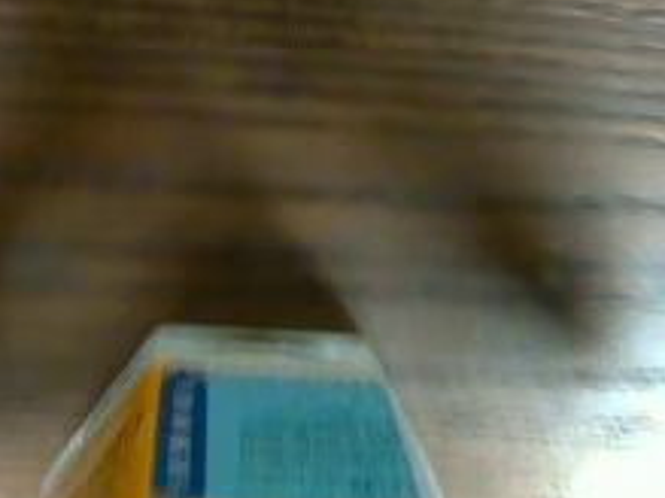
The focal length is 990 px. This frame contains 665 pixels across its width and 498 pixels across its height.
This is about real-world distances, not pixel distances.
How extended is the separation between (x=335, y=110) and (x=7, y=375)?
0.04 meters

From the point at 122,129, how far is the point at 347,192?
0.02 m

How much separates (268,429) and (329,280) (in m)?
0.02

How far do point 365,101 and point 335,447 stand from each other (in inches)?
1.29

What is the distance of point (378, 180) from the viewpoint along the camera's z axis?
99mm

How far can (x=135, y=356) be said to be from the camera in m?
0.10

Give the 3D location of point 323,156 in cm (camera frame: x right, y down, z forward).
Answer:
(-0.1, -0.9, 9.7)

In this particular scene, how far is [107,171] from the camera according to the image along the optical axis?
96mm

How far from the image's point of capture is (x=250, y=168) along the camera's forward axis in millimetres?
97

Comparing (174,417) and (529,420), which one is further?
(529,420)

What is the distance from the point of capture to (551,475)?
4.59 inches

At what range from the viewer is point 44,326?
0.10 m

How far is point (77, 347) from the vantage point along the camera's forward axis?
103 millimetres

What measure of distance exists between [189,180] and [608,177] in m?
0.04

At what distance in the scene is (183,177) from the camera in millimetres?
97

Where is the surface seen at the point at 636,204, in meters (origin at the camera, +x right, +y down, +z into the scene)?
(0.031, -0.005, 0.104)

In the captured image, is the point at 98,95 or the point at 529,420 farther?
the point at 529,420

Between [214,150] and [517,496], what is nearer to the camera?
[214,150]

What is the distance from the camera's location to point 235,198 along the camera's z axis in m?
0.10

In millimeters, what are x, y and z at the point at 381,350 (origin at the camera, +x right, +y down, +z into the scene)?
(5, 11, 107)
